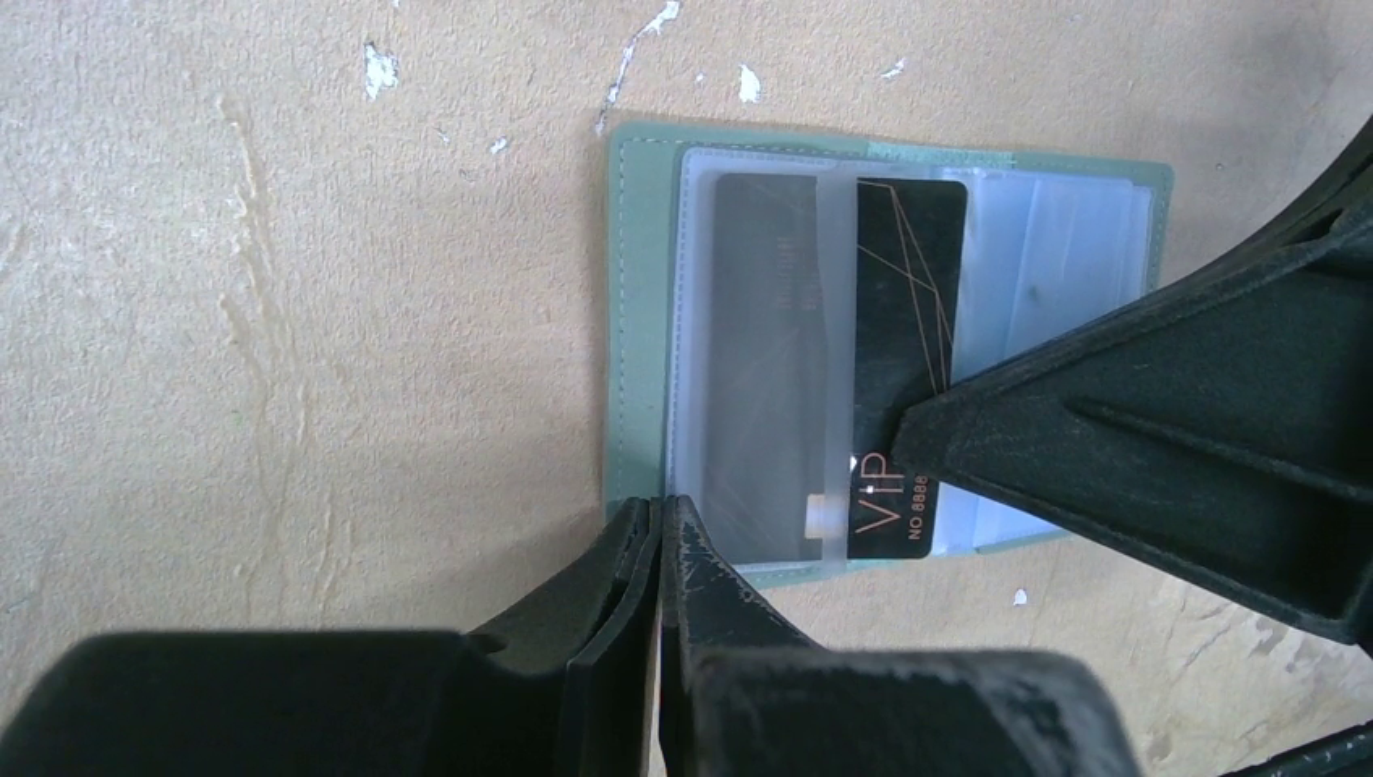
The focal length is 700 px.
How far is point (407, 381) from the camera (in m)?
0.132
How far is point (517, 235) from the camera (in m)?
0.134
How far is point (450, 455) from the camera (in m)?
0.137
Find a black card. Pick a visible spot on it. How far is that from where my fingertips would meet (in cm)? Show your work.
Where the fingertips would meet: at (660, 513), depth ≈ 14.8 cm
Black card: at (912, 211), depth ≈ 15.5 cm
Forward = object depth − fingertip depth = 15.5 − 14.8 = 0.7 cm
Right of the fingertips ≈ 5.6 cm
Down from the fingertips ≈ -6.6 cm
Total distance = √(forward² + right² + down²) = √(0.7² + 5.6² + (-6.6)²) = 8.7 cm
